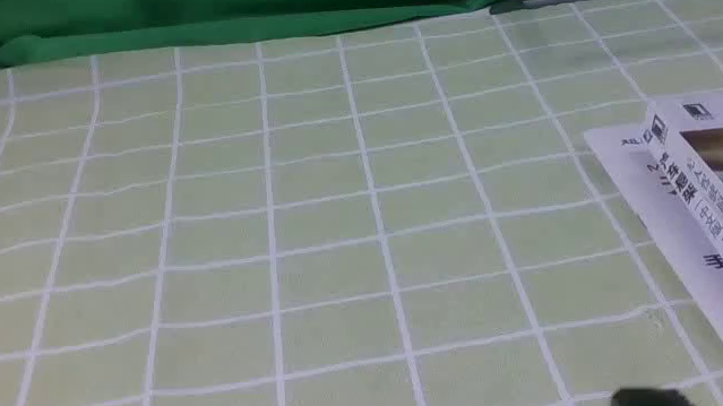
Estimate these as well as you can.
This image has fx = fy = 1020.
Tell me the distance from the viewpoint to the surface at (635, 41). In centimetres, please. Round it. Around 57cm
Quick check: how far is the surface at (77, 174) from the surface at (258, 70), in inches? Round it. Around 5in
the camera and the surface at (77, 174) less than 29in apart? Yes
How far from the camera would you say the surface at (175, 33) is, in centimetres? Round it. Around 65cm
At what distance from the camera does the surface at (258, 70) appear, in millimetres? Around 602mm
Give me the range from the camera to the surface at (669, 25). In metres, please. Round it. Around 0.58m
